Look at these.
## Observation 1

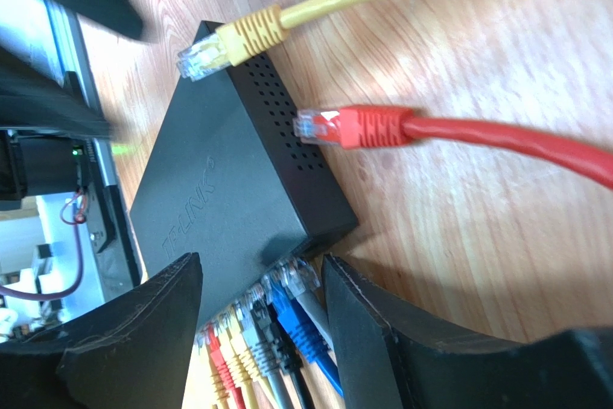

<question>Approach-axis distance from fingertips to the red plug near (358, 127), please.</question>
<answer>0.6 inches</answer>
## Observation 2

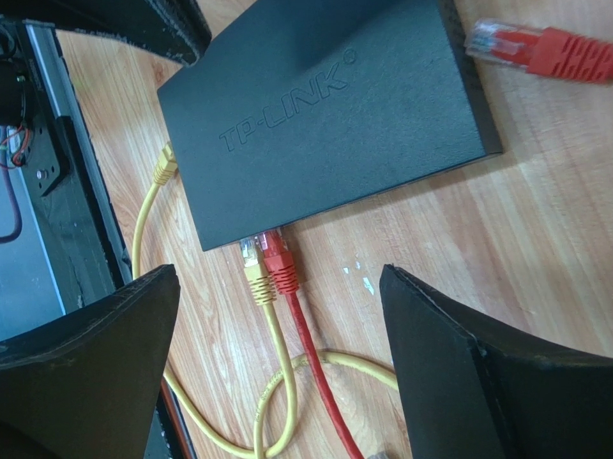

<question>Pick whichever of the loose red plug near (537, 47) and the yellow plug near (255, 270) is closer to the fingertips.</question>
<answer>The yellow plug</answer>
